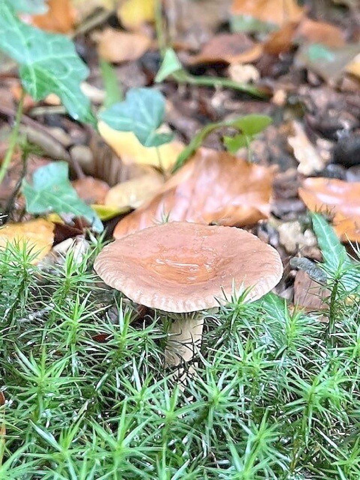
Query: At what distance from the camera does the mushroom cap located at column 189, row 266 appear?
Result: 0.288 meters.
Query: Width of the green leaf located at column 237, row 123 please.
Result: 0.014 meters.
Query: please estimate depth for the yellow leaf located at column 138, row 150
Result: 0.418 meters.
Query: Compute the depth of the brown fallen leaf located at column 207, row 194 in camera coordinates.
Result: 0.368 meters.
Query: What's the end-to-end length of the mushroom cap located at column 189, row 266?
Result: 0.059 meters.
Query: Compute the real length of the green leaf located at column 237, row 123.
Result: 0.043 meters.
